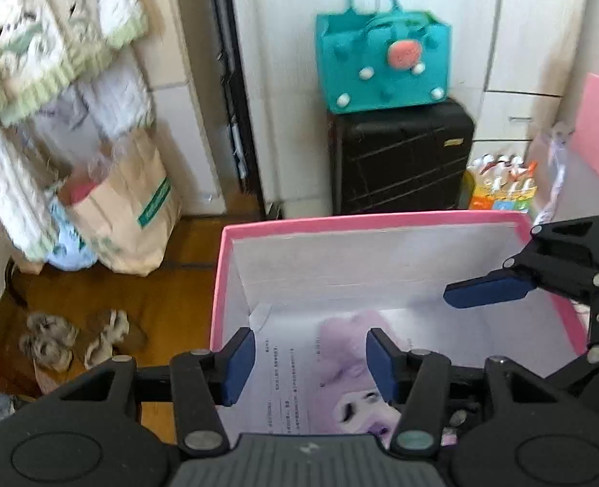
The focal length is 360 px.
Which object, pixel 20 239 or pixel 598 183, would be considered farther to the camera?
pixel 598 183

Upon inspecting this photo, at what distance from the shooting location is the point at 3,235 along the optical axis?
3.134 feet

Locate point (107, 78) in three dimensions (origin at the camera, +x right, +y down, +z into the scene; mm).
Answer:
(-524, -451, 809)

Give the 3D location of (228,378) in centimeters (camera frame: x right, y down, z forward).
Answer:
(-2.2, 4.1, 10.5)

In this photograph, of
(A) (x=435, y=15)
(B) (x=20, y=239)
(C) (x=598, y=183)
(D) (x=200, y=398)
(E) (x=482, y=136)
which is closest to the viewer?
(D) (x=200, y=398)

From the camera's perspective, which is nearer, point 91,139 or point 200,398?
point 200,398

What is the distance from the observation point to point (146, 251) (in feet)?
3.174

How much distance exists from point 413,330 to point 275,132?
2.747ft

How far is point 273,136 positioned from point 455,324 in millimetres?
849

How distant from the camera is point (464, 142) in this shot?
810mm

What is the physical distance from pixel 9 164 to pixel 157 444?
29.70 inches

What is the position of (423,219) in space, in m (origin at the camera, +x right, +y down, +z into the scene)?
(0.080, -0.016, 0.223)

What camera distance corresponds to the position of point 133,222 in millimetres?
897

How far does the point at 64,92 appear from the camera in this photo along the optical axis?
0.851 metres

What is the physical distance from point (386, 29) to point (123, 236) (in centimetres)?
81.6

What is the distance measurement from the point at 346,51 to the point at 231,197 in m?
0.821

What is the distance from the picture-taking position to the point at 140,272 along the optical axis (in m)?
0.989

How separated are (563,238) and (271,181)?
1.027m

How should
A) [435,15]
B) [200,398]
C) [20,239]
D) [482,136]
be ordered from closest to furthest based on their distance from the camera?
[200,398] < [20,239] < [435,15] < [482,136]

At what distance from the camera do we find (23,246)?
2.045ft

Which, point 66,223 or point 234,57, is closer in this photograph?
point 234,57

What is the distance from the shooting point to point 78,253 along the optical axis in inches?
38.19

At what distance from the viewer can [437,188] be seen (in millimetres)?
907
